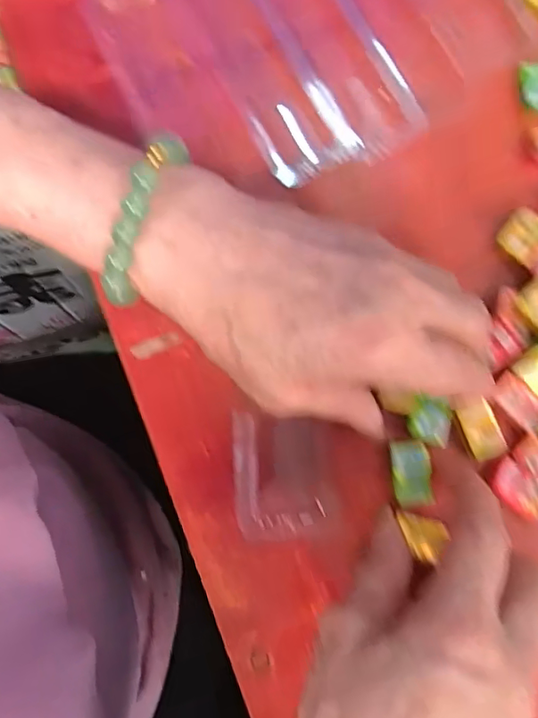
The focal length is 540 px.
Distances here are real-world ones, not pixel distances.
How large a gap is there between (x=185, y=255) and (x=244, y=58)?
0.163 m

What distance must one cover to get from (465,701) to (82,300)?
1.483 feet

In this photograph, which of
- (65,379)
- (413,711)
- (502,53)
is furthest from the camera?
(65,379)

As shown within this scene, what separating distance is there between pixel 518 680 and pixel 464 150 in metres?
0.238

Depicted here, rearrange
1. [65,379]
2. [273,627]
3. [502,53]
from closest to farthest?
[273,627] < [502,53] < [65,379]

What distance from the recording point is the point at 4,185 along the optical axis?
0.180m

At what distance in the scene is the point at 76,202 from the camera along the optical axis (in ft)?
0.585

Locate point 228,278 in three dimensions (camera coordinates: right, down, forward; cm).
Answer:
(-1.4, -2.8, 18.3)

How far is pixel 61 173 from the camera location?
0.179m

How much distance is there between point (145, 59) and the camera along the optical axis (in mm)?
269

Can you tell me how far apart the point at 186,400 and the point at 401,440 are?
0.105 m

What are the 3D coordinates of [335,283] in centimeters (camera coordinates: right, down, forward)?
(2.3, -2.7, 18.7)

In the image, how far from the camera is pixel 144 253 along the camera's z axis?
0.591 ft

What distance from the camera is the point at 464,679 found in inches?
7.15

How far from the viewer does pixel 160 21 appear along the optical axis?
0.880 ft

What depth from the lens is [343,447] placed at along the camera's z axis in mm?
268

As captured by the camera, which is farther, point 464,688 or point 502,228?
point 502,228

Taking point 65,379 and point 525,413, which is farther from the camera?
point 65,379

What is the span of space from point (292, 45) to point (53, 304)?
348mm

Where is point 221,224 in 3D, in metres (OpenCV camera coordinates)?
(-0.017, -0.048, 0.185)

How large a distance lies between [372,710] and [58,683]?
141 millimetres

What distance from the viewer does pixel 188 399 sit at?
0.261 m
